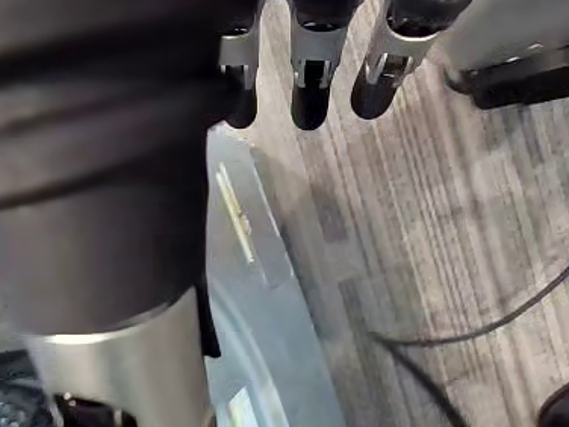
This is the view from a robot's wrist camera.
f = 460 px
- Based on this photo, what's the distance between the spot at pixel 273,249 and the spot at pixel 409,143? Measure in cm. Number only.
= 19.8
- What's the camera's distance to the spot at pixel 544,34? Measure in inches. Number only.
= 9.7
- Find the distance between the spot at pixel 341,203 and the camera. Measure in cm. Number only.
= 56.9
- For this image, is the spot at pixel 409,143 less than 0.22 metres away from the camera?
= No
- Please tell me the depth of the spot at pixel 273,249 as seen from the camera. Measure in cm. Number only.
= 54.4
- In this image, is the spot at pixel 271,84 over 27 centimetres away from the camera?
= Yes
